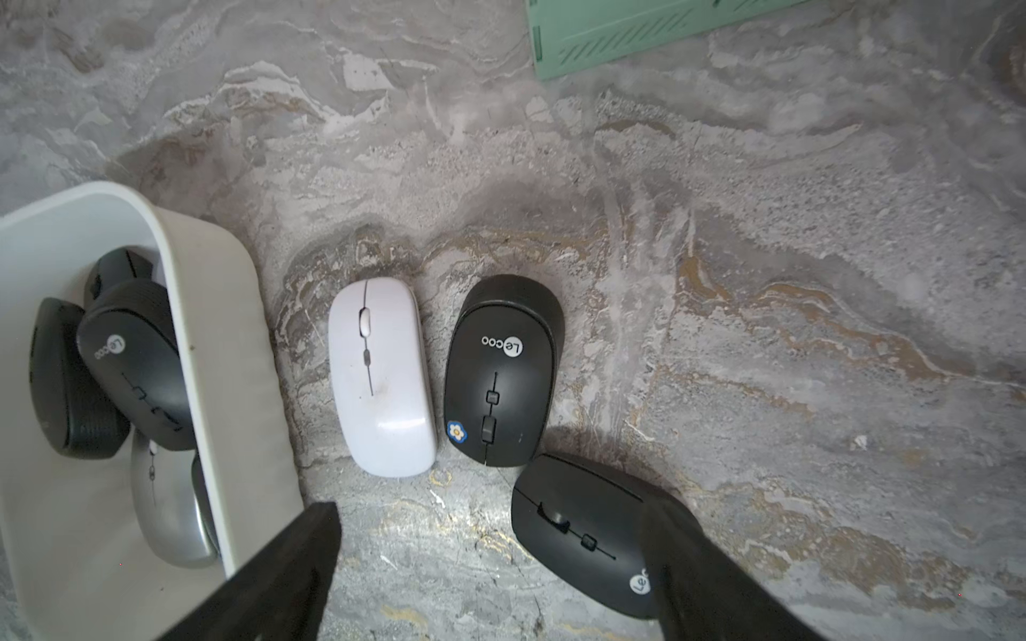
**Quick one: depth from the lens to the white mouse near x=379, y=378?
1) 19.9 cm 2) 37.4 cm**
1

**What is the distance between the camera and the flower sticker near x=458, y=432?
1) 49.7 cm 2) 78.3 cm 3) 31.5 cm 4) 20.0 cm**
4

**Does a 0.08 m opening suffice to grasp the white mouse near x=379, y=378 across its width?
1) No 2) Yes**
2

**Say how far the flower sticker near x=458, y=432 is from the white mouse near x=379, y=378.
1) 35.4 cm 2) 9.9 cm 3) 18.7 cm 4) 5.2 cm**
4

